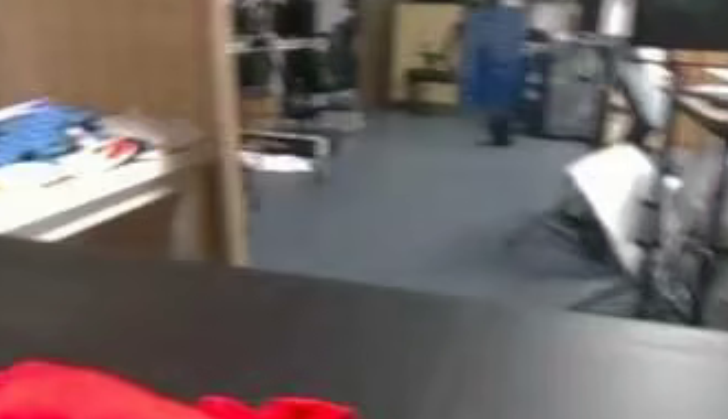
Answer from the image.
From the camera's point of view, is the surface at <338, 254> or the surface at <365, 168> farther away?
The surface at <365, 168> lies farther out.

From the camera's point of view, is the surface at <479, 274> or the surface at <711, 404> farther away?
The surface at <479, 274> lies farther out.

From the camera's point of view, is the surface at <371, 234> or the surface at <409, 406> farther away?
The surface at <371, 234> lies farther out.

